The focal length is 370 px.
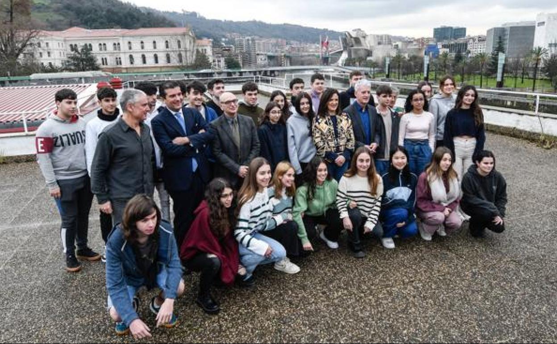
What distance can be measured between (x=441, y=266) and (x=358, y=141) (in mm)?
1480

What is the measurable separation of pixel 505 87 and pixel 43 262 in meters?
57.0

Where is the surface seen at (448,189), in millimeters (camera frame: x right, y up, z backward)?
(1669, -173, -3660)

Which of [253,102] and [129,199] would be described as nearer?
[129,199]

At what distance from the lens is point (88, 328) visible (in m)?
2.58

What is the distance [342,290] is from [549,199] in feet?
11.0

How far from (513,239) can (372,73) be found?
263ft

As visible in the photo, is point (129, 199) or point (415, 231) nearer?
point (129, 199)

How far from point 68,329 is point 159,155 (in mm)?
1483

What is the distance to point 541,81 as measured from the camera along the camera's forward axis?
5331cm

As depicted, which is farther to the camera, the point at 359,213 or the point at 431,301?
the point at 359,213

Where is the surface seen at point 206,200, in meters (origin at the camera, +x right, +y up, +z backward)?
(-0.55, -0.22, -2.84)

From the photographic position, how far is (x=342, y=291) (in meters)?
2.92

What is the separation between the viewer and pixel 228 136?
350 cm

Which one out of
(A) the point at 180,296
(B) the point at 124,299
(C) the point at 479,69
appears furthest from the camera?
(C) the point at 479,69

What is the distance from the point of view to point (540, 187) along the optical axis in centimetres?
502

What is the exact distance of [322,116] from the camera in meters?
3.77

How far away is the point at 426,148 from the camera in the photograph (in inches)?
165

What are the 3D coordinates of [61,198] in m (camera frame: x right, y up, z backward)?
(-1.92, -0.23, -3.29)

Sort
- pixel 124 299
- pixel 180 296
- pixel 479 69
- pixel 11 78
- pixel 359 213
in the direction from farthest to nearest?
1. pixel 479 69
2. pixel 11 78
3. pixel 359 213
4. pixel 180 296
5. pixel 124 299

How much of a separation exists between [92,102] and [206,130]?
9.85 m

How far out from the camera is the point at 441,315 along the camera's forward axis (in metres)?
2.59

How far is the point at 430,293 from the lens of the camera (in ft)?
9.34
